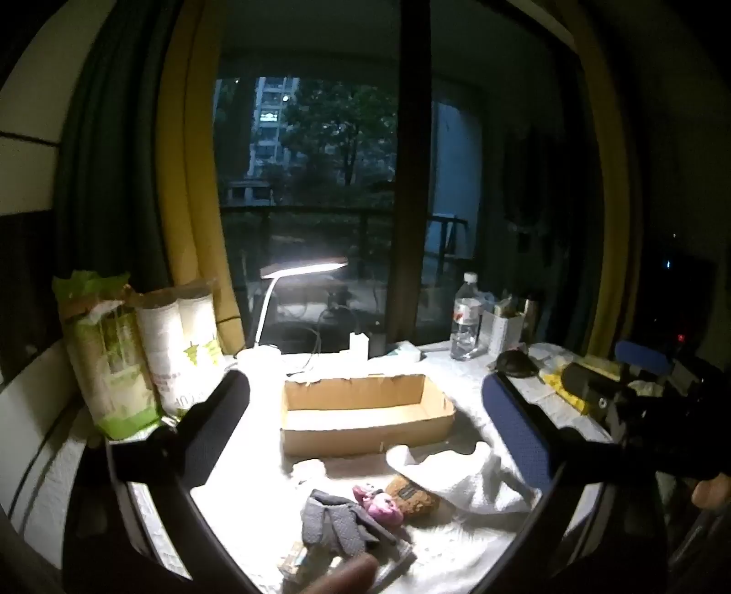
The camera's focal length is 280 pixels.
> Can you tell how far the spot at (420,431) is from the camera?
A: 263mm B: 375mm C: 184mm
B
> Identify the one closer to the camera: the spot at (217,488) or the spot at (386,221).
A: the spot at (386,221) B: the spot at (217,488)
B
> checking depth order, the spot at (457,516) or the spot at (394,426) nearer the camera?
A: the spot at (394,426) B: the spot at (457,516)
B
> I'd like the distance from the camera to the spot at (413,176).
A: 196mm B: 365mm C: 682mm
C
